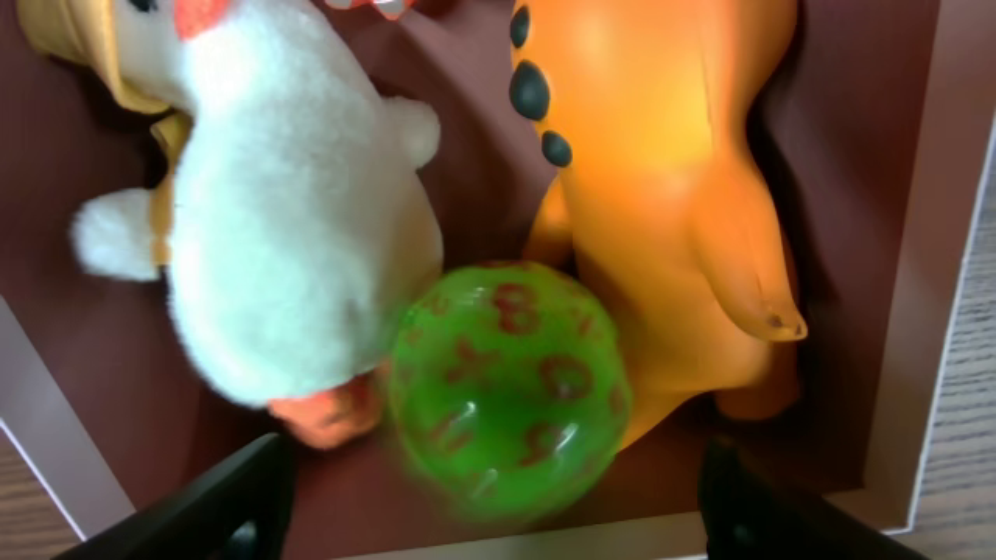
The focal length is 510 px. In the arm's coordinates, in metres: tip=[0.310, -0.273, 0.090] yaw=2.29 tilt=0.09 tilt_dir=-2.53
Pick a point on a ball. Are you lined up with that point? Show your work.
Ball: at (509, 397)
Spot straight below the gripper: (493, 400)
Offset right in the image ≈ 0.004 m
Offset up in the image ≈ 0.000 m
Image right, in the arm's axes = (cos(yaw), sin(yaw)) = (cos(2.29), sin(2.29)) = (-0.659, 0.752)
Image up, in the arm's axes = (-sin(yaw), cos(yaw)) = (-0.752, -0.659)
Move = offset right · image right + offset up · image up = 0.004 · (-0.659, 0.752) + 0.000 · (-0.752, -0.659) = (-0.003, 0.003) m
Goal = tip + move = (0.310, -0.273) + (-0.003, 0.003) = (0.307, -0.270) m
Distance to move = √((-0.003)² + 0.003²) = 0.004 m
Lined up (within 0.02 m)? 0.004 < 0.02, so yes
